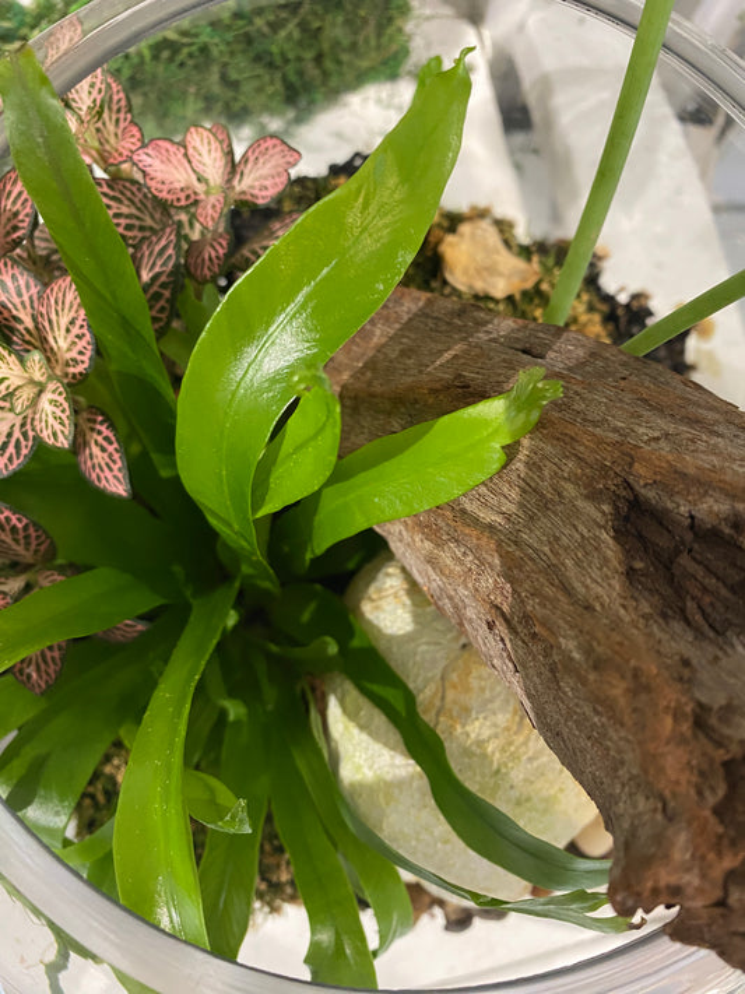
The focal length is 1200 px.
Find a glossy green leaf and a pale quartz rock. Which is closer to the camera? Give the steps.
Glossy green leaf: at (310, 305), depth ≈ 25.7 cm
Pale quartz rock: at (464, 736), depth ≈ 33.8 cm
Compare the depths: 25.7 < 33.8
Answer: glossy green leaf
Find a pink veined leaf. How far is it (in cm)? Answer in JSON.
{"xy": [64, 332], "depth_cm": 27.9}
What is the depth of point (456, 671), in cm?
34.4
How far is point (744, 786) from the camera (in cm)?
21.4
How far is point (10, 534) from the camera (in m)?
0.291
